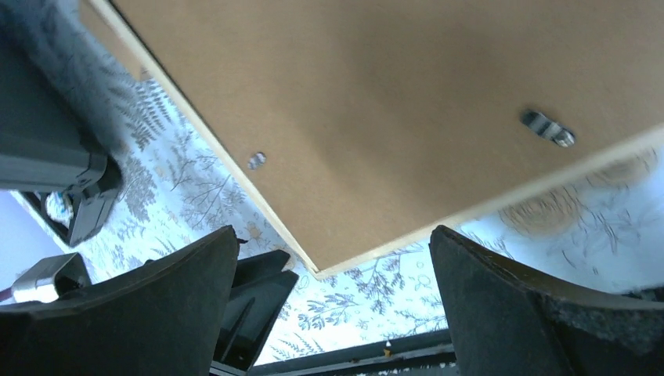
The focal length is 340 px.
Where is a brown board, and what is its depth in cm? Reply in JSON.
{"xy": [377, 90], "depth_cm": 17.8}
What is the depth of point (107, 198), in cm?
42.1
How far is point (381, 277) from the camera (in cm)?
26.8
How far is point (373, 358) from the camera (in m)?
0.34
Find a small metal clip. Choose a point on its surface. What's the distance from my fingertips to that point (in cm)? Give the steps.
Where the fingertips would meet: at (333, 233), depth ≈ 14.9 cm
Small metal clip: at (543, 125), depth ≈ 14.2 cm
Forward = object depth − fingertip depth = 14.2 − 14.9 = -0.7 cm
Right of the fingertips ≈ 8.9 cm
Down from the fingertips ≈ -4.6 cm
Straight-line distance = √(forward² + right² + down²) = √((-0.7)² + 8.9² + (-4.6)²) = 10.0 cm
